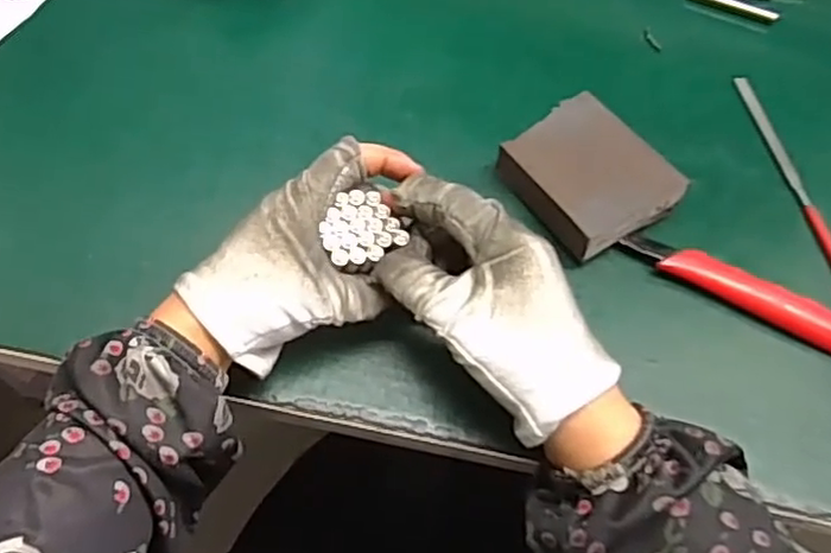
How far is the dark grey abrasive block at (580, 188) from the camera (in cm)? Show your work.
Opposite edges: (541, 119), (641, 231)
Real span ≈ 8.4 cm
Apparent span = √((641 − 541)² + (231 − 119)²) = 150 px
Focal length ≈ 730 px
Distance from the camera = focal length × real span ÷ apparent span = 730 × 8.4 ÷ 150 = 40.9 cm
